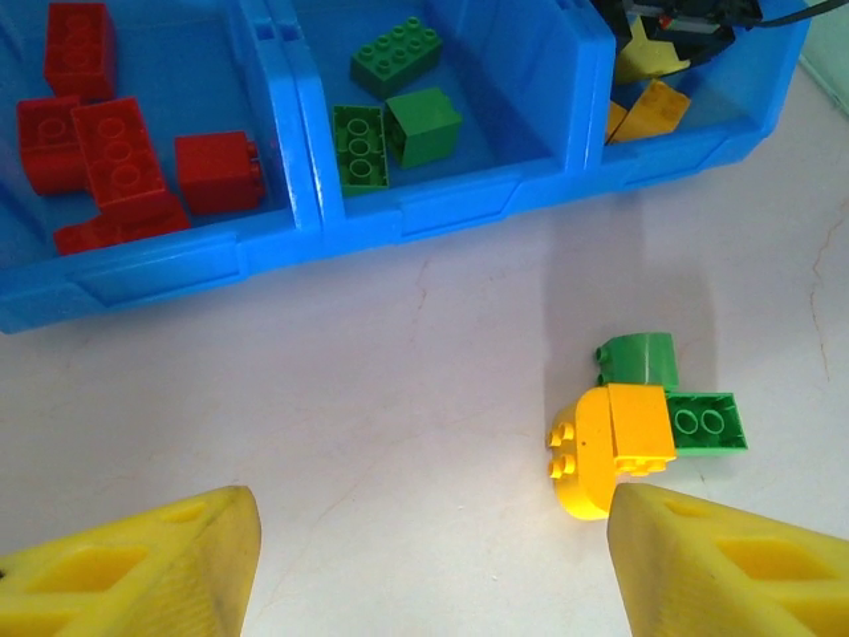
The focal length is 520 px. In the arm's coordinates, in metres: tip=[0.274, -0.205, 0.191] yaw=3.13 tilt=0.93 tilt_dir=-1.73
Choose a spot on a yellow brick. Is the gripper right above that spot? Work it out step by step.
Yellow brick: pixel (661, 106)
Where the gripper would land: (366, 555)
Gap right in the image ≈ 0.184 m
Gap up in the image ≈ 0.274 m
Image right, in the arm's axes = (cos(yaw), sin(yaw)) = (cos(3.13), sin(3.13)) = (-1.000, 0.012)
Image up, in the arm's axes = (-sin(yaw), cos(yaw)) = (-0.012, -1.000)
Move = gap right × image right + gap up × image up = 0.184 × (-1.000, 0.012) + 0.274 × (-0.012, -1.000) = (-0.187, -0.272) m
New position = tip + move = (0.274, -0.205) + (-0.187, -0.272) = (0.087, -0.477) m
Distance to move = √((-0.187)² + (-0.272)²) = 0.330 m
Lined up (within 0.02 m)? 0.330 ≥ 0.02, so no
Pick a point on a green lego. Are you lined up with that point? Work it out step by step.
Green lego: pixel (390, 63)
Where the gripper would land: (366, 555)
Gap right in the image ≈ 0.002 m
Gap up in the image ≈ 0.300 m
Image right, in the arm's axes = (cos(yaw), sin(yaw)) = (cos(3.13), sin(3.13)) = (-1.000, 0.012)
Image up, in the arm's axes = (-sin(yaw), cos(yaw)) = (-0.012, -1.000)
Move = gap right × image right + gap up × image up = 0.002 × (-1.000, 0.012) + 0.300 × (-0.012, -1.000) = (-0.006, -0.300) m
New position = tip + move = (0.274, -0.205) + (-0.006, -0.300) = (0.268, -0.505) m
Distance to move = √((-0.006)² + (-0.300)²) = 0.300 m
Lined up (within 0.02 m)? 0.300 ≥ 0.02, so no
